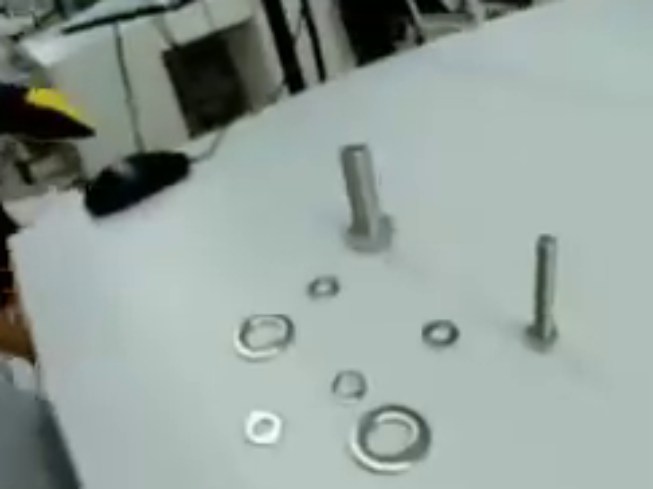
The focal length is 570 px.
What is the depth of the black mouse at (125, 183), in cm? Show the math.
Actual size ≈ 10.1 cm
Edges: (86, 203), (185, 154)
Size in the image = √((185 - 86)² + (203 - 154)²) = 110 px
Depth = focal length × actual size / size in the image = 570 × 10.1 / 110 = 52.3 cm
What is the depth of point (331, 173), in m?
0.43
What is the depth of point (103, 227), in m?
0.47
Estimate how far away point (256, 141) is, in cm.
51.8
